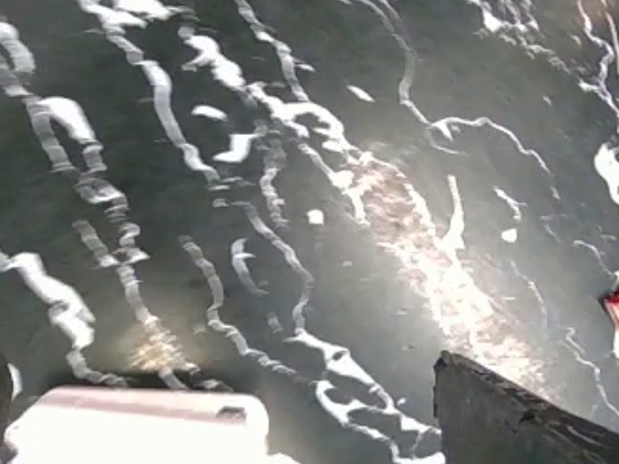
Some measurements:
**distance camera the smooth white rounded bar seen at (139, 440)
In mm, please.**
292

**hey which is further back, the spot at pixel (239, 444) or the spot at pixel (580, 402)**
spot at pixel (580, 402)

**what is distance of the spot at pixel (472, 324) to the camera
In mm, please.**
356

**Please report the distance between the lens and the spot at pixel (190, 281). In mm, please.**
340

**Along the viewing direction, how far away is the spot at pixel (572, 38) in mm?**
356

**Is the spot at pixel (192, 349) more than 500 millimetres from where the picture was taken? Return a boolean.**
false

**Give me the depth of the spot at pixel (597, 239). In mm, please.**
361

